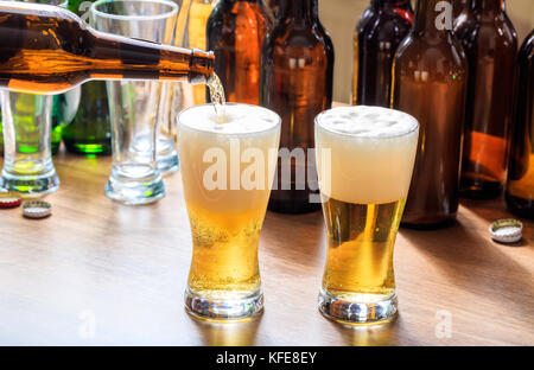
> how wide the bottle neck at x=147, y=61 is?
0.028 m.
> Tell me the actual length of the bottle neck at x=147, y=61.
A: 0.023 m
B: 0.094 m
C: 0.046 m
B
> From the image, estimate how long the tall beer glass at x=363, y=205 really is.
A: 0.157 m
B: 0.232 m
C: 0.343 m
D: 0.106 m
A
> depth check: the tall beer glass at x=363, y=205 vs the bottle cap at x=507, y=230, which is farther
A: the tall beer glass
B: the bottle cap
B
> How far off is the tall beer glass at x=363, y=205 from the bottle neck at x=147, y=61?
A: 0.329 m
B: 0.199 m
B
> How wide must the gripper open to fit around the white foam head at x=366, y=153?
A: 0.070 m
B: 0.036 m
C: 0.019 m
A
